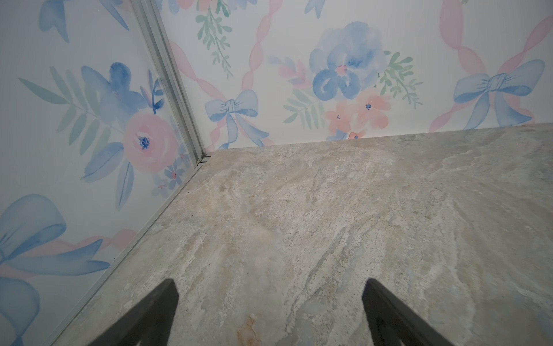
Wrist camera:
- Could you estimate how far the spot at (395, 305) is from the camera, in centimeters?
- About 7.3 cm
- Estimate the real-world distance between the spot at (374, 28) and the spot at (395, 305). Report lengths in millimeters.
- About 472 mm
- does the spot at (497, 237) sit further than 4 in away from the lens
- Yes
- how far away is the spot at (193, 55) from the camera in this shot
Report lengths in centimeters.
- About 45.3 cm
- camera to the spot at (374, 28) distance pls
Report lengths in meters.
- About 0.383 m
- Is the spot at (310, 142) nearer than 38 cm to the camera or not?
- No
